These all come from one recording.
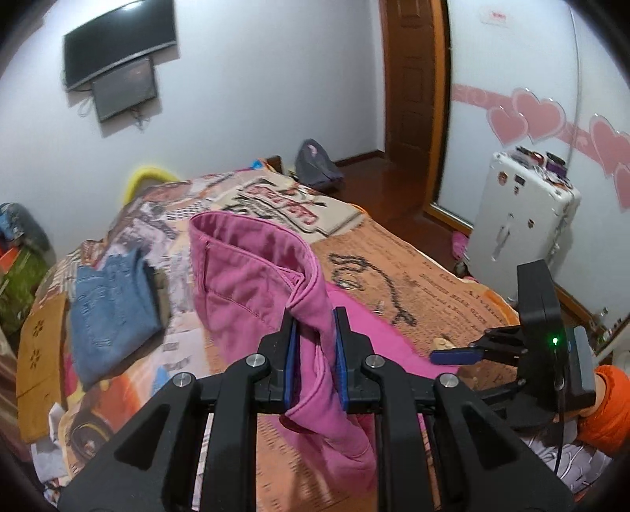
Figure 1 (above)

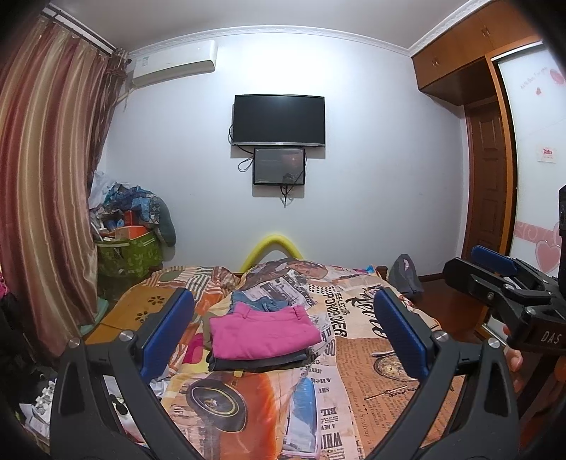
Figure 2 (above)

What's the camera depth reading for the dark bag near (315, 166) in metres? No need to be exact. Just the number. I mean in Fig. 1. 1.6
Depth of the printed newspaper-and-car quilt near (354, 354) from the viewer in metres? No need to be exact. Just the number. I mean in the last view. 0.5
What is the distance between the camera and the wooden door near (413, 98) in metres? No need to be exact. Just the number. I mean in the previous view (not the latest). 1.6
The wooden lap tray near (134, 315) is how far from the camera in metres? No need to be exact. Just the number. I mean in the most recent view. 0.7
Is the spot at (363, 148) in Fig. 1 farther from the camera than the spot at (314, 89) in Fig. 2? yes
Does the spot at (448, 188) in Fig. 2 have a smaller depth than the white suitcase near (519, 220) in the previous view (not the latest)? no
